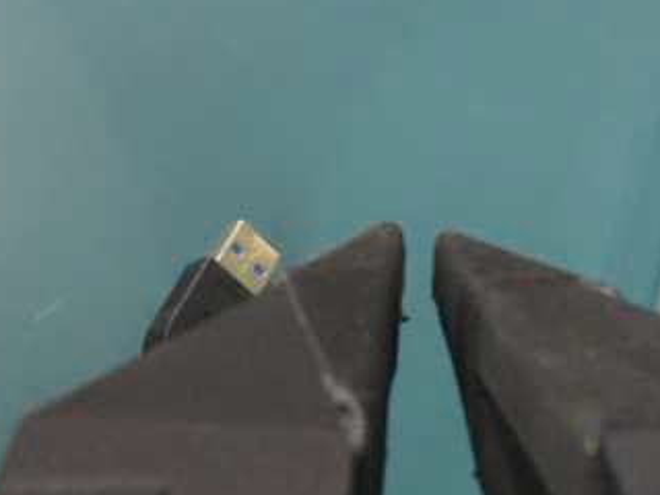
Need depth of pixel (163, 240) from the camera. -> It's roughly 27cm from the lens.
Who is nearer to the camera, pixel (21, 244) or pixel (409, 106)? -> Looks like pixel (21, 244).
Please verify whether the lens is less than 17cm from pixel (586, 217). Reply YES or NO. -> NO
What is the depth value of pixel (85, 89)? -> That's 29cm.
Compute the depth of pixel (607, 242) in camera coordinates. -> I'd estimate 29cm.
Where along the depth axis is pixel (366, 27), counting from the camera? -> About 31cm from the camera.
